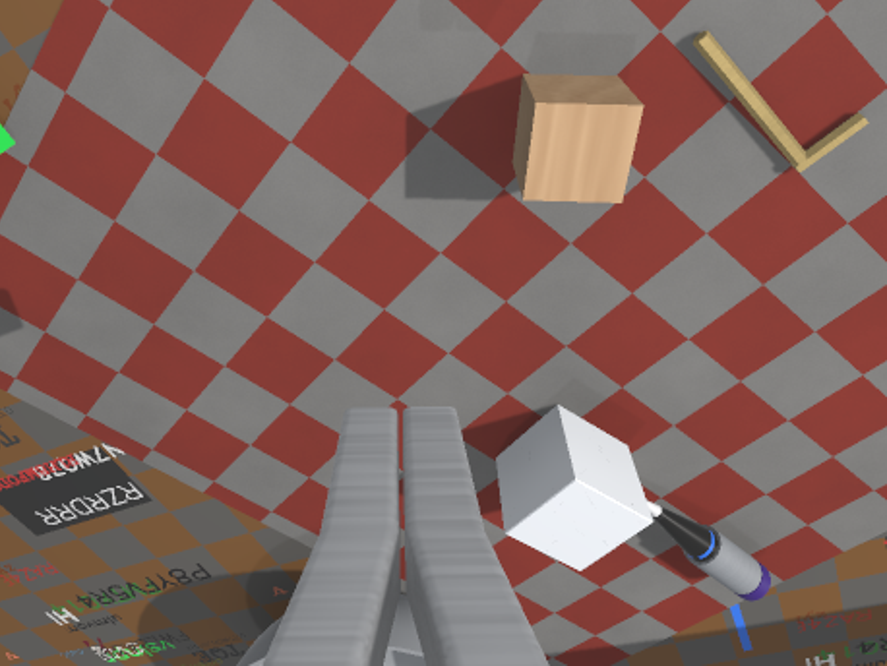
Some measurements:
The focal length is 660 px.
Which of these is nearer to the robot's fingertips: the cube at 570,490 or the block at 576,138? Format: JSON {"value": "block"}
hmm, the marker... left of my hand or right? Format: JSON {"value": "right"}
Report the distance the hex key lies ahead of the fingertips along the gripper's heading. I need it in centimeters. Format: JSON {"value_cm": 11.4}
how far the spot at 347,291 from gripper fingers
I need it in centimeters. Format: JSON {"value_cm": 13.5}
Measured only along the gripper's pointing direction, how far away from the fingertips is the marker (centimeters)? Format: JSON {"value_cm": 9.8}
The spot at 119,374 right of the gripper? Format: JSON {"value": false}
